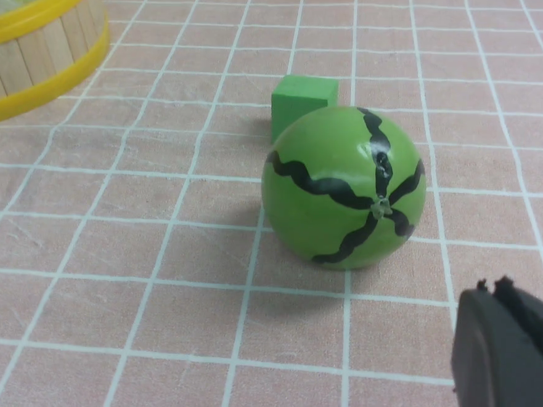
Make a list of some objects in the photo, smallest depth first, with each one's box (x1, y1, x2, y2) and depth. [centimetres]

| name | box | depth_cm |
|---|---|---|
| green toy watermelon | [262, 107, 427, 269] | 23.9 |
| green block | [271, 75, 339, 143] | 32.9 |

